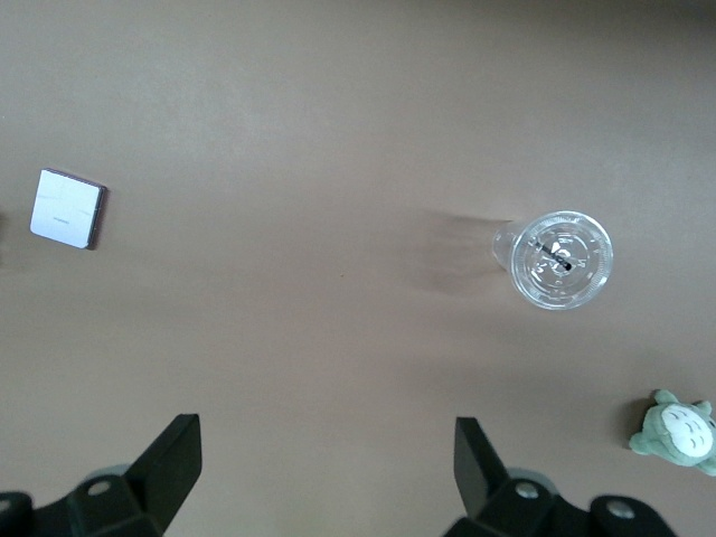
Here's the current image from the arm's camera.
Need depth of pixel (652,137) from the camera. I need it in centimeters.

53.5 cm.

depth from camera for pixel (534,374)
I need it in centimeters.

About 59.2 cm from the camera.

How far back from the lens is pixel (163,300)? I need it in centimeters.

That's 58.2 cm.

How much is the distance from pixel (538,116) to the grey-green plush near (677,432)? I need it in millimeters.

Straight line: 431 mm.

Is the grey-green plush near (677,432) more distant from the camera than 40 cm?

yes

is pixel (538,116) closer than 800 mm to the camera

yes

